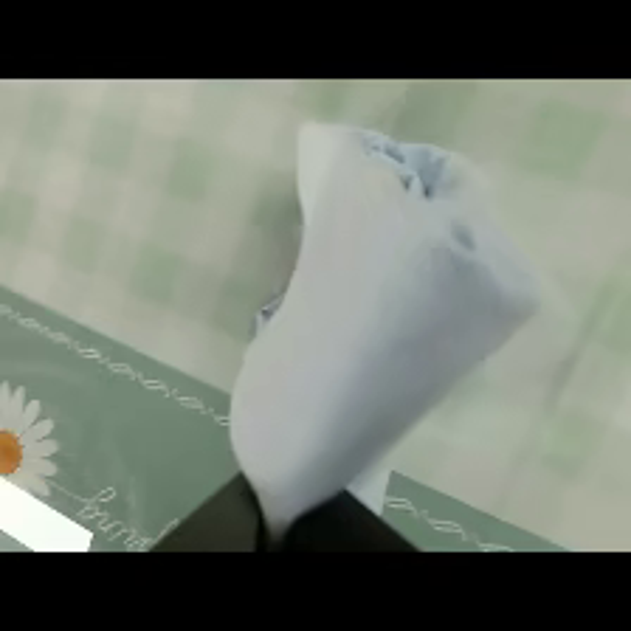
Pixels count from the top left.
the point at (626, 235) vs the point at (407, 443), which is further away the point at (407, 443)
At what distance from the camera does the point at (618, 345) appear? 36.4 cm
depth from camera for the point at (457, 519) 41.6 cm
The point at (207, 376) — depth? 47.6 cm
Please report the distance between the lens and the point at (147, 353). 49.6 cm
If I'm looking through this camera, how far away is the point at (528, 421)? 39.1 cm
